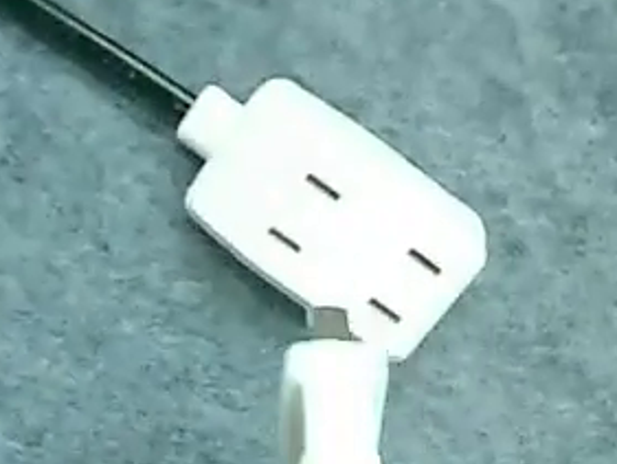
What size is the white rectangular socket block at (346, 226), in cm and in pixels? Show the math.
Real size ~ 5.6 cm
Edge pixels: (189, 108), (451, 305)
Apparent size = sqrt((451 - 189)**2 + (305 - 108)**2) = 328 px
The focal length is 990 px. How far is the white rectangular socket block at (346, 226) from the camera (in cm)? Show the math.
Depth = focal length * real size / apparent size = 990 * 5.6 / 328 = 16.9 cm
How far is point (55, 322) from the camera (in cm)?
19.7
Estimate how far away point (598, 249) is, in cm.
19.0
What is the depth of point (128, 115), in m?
0.181
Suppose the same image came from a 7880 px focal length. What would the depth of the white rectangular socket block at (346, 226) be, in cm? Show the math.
Depth = focal length * real size / apparent size = 7880 * 5.6 / 328 = 134.5 cm
